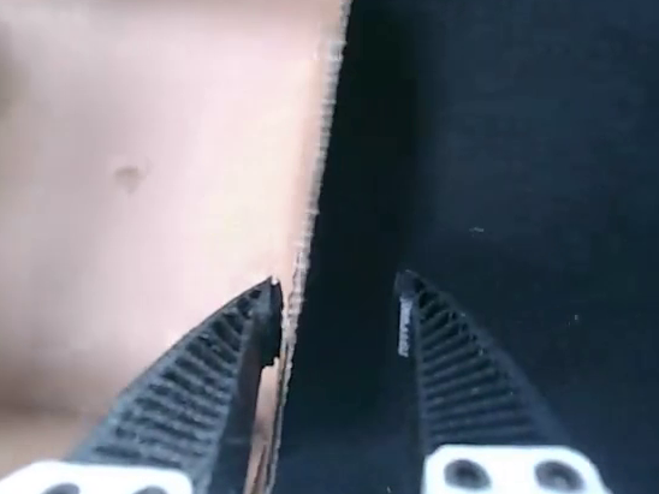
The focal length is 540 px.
Tell me the distance from the viewpoint to the point at (413, 350).
4 inches.
Tell me the distance from the viewpoint to the point at (98, 197).
6 inches.
Tell me the distance from the viewpoint to the point at (186, 447).
3 inches.
